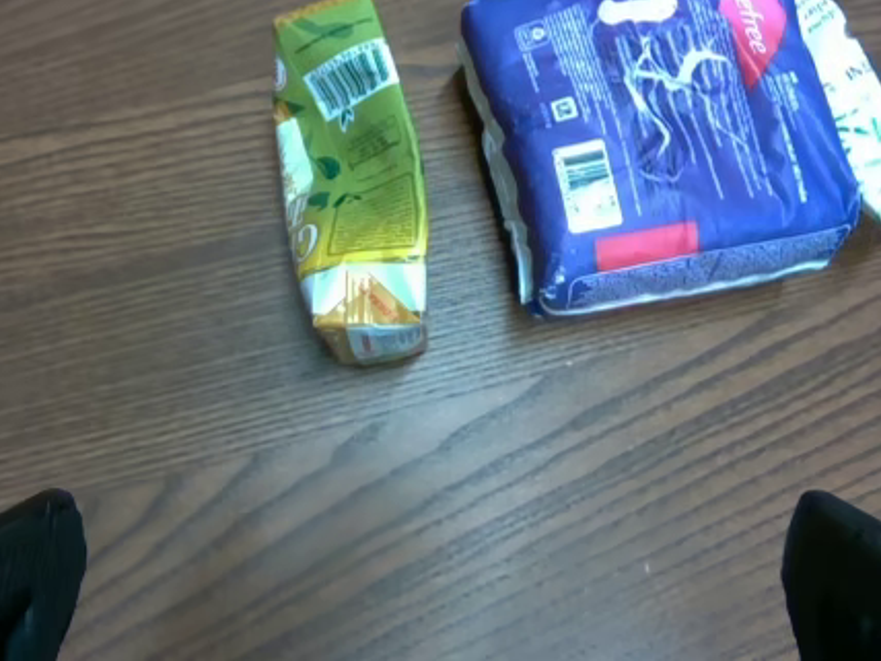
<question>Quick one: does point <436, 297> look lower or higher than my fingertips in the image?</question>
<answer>higher</answer>
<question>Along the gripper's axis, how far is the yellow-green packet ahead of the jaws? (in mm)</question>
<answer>181</answer>
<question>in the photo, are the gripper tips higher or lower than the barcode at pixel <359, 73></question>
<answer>lower</answer>
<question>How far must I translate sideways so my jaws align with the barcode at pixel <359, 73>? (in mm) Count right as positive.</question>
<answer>-23</answer>
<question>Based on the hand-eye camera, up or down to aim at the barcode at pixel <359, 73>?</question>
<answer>up</answer>
